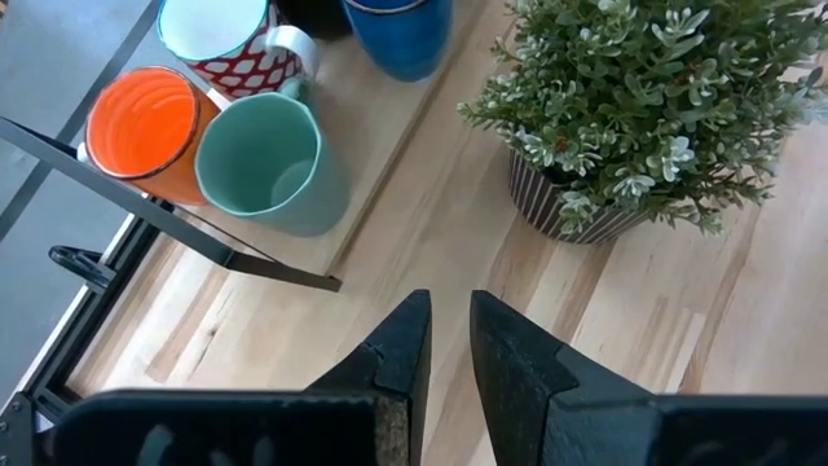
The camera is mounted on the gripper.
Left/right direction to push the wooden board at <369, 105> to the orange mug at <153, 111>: left.
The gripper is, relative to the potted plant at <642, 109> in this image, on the left.
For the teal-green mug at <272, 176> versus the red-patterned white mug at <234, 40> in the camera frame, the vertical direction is down.
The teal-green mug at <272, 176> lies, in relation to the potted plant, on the left side of it in the image.
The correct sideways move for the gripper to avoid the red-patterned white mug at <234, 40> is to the right.
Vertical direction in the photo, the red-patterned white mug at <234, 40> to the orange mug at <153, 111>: down.
